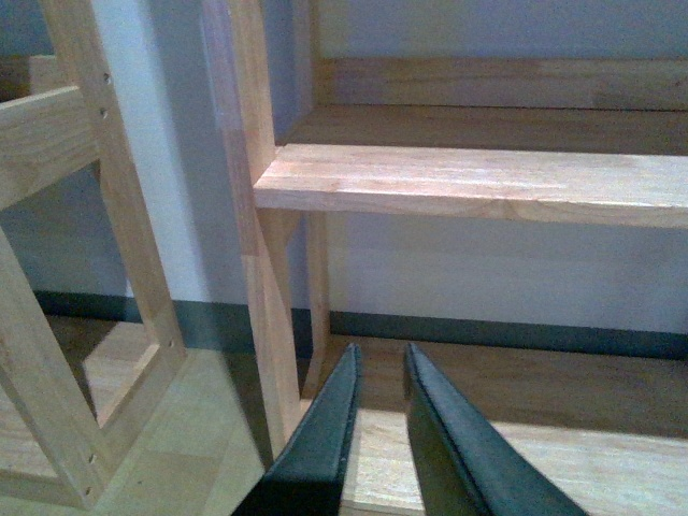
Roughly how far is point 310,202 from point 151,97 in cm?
43.3

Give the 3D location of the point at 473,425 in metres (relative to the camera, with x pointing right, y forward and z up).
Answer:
(0.022, 0.072, -0.027)

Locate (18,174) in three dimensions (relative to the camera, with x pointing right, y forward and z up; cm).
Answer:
(-34.6, 45.1, 9.4)

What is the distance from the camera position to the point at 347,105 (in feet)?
1.81

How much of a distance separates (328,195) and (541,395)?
53.9cm

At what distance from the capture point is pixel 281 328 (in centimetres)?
42.1

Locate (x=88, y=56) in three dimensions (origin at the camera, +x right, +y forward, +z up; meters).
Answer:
(-0.318, 0.529, 0.257)

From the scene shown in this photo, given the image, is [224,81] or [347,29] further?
[347,29]

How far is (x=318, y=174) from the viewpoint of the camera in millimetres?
344

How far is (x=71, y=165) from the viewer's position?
1.707ft

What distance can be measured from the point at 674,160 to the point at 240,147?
37.4cm

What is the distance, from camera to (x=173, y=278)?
80.8 centimetres

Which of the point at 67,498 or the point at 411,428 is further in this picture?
the point at 67,498

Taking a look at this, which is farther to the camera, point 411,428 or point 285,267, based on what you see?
point 285,267

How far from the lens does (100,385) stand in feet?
2.33

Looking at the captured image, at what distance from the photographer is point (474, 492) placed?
0.06 meters

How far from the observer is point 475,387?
67.7 cm

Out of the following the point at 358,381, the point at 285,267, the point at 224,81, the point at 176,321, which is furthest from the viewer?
the point at 176,321

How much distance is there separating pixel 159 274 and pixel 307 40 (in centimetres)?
44.7

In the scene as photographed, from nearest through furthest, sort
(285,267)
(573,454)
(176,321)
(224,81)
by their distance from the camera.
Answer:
(224,81), (285,267), (573,454), (176,321)

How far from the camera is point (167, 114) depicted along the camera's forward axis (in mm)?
624

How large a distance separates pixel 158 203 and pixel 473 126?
51.4cm

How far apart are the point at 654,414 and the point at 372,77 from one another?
0.64 meters
